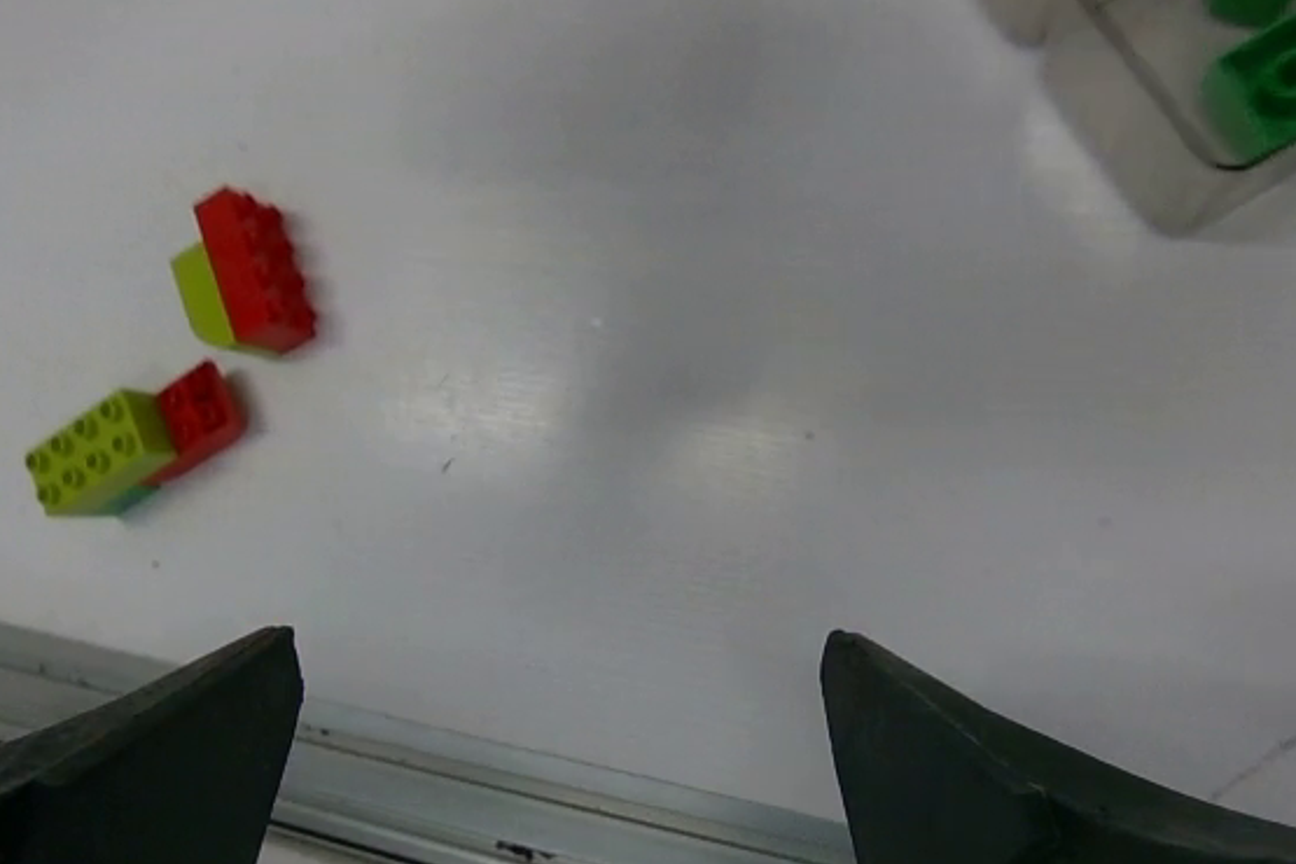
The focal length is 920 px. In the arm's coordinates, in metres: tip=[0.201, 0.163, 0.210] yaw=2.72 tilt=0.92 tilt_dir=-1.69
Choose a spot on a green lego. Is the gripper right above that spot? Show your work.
Green lego: pixel (1259, 92)
Where the gripper would land: (776, 585)
Offset right in the image ≈ 0.143 m
Offset up in the image ≈ 0.148 m
Image right, in the arm's axes = (cos(yaw), sin(yaw)) = (cos(2.72), sin(2.72)) = (-0.912, 0.409)
Image up, in the arm's axes = (-sin(yaw), cos(yaw)) = (-0.409, -0.912)
Move = offset right * image right + offset up * image up = 0.143 * (-0.912, 0.409) + 0.148 * (-0.409, -0.912) = (-0.191, -0.076) m
Target = tip + move = (0.201, 0.163) + (-0.191, -0.076) = (0.010, 0.087) m
Distance to move = sqrt((-0.191)^2 + (-0.076)^2) = 0.206 m
Lined up (within 0.02 m)? 0.206 >= 0.02, so no
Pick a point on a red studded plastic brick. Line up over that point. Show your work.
Red studded plastic brick: pixel (262, 290)
Where the gripper would land: (776, 585)
Offset right in the image ≈ -0.201 m
Offset up in the image ≈ 0.117 m
Image right, in the arm's axes = (cos(yaw), sin(yaw)) = (cos(2.72), sin(2.72)) = (-0.912, 0.409)
Image up, in the arm's axes = (-sin(yaw), cos(yaw)) = (-0.409, -0.912)
Move = offset right * image right + offset up * image up = -0.201 * (-0.912, 0.409) + 0.117 * (-0.409, -0.912) = (0.135, -0.189) m
Target = tip + move = (0.201, 0.163) + (0.135, -0.189) = (0.336, -0.026) m
Distance to move = sqrt(0.135^2 + (-0.189)^2) = 0.232 m
Already lined up (within 0.02 m)? 0.232 >= 0.02, so no
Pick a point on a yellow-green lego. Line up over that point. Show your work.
Yellow-green lego: pixel (113, 447)
Where the gripper would land: (776, 585)
Offset right in the image ≈ -0.269 m
Offset up in the image ≈ 0.055 m
Image right, in the arm's axes = (cos(yaw), sin(yaw)) = (cos(2.72), sin(2.72)) = (-0.912, 0.409)
Image up, in the arm's axes = (-sin(yaw), cos(yaw)) = (-0.409, -0.912)
Move = offset right * image right + offset up * image up = -0.269 * (-0.912, 0.409) + 0.055 * (-0.409, -0.912) = (0.223, -0.160) m
Target = tip + move = (0.201, 0.163) + (0.223, -0.160) = (0.424, 0.003) m
Distance to move = sqrt(0.223^2 + (-0.160)^2) = 0.274 m
Already lined up (within 0.02 m)? 0.274 >= 0.02, so no
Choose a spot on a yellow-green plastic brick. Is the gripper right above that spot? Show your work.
Yellow-green plastic brick: pixel (194, 279)
Where the gripper would land: (776, 585)
Offset right in the image ≈ -0.234 m
Offset up in the image ≈ 0.124 m
Image right, in the arm's axes = (cos(yaw), sin(yaw)) = (cos(2.72), sin(2.72)) = (-0.912, 0.409)
Image up, in the arm's axes = (-sin(yaw), cos(yaw)) = (-0.409, -0.912)
Move = offset right * image right + offset up * image up = -0.234 * (-0.912, 0.409) + 0.124 * (-0.409, -0.912) = (0.163, -0.209) m
Target = tip + move = (0.201, 0.163) + (0.163, -0.209) = (0.364, -0.046) m
Distance to move = sqrt(0.163^2 + (-0.209)^2) = 0.265 m
Lined up (within 0.02 m)? 0.265 >= 0.02, so no
